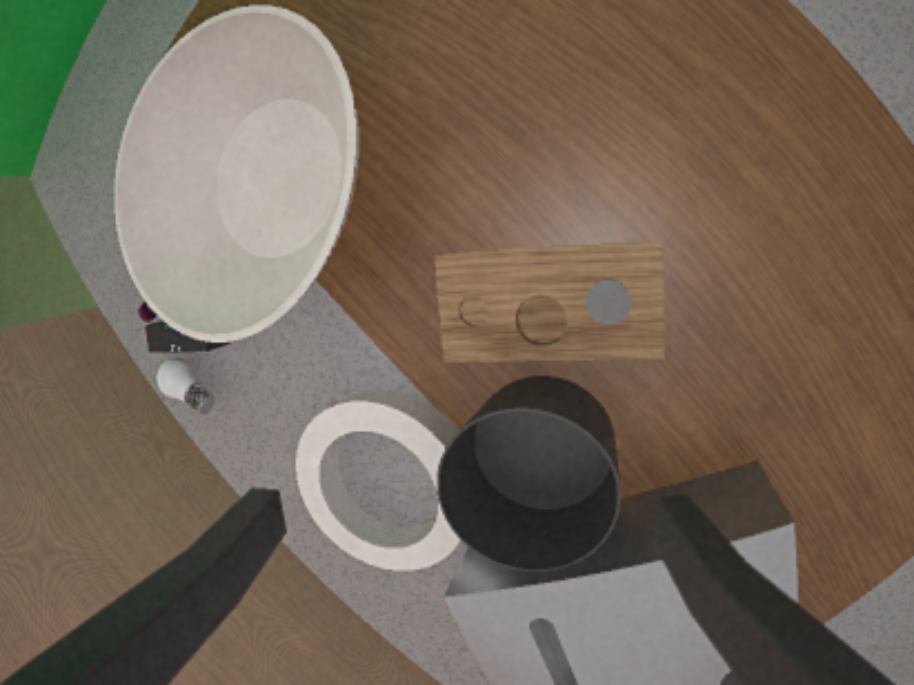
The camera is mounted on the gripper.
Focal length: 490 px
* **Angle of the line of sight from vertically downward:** 21 degrees
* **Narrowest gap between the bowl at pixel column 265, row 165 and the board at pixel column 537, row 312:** 4.5 cm
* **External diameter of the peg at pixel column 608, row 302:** 2.0 cm
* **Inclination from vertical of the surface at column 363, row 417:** 90 degrees
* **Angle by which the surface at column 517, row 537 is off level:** 88 degrees
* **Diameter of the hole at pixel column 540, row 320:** 2.4 cm
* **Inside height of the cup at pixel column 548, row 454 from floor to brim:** 5.3 cm
